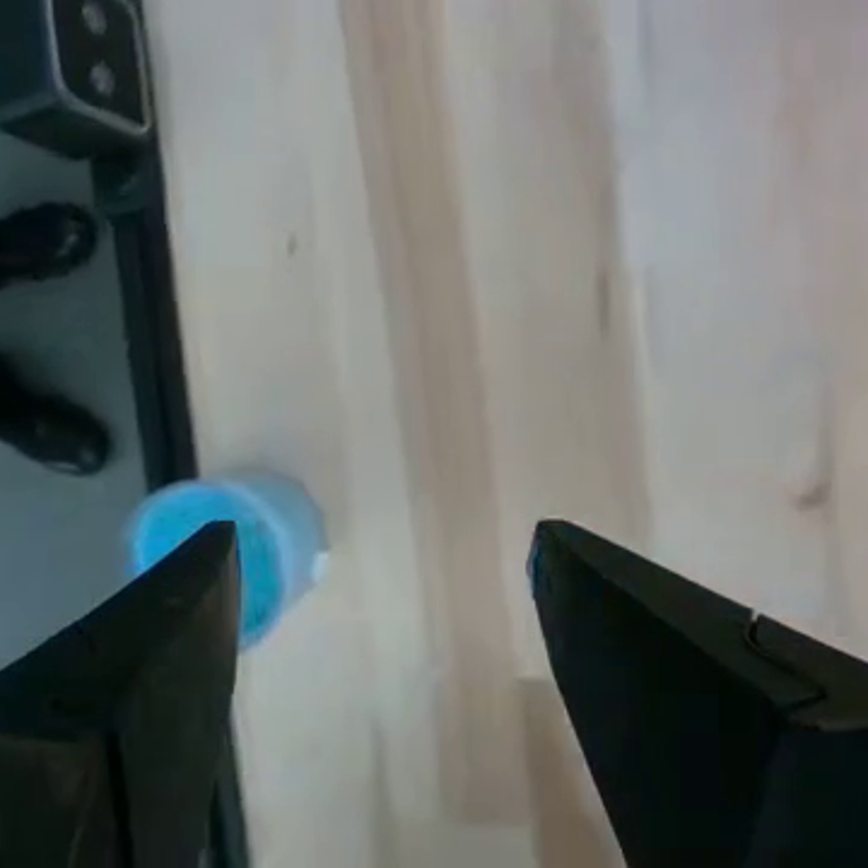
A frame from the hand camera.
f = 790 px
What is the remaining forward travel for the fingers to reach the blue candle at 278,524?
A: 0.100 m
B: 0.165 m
A
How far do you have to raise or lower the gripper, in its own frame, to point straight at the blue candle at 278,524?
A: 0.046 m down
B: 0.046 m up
A
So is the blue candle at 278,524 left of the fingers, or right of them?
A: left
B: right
A
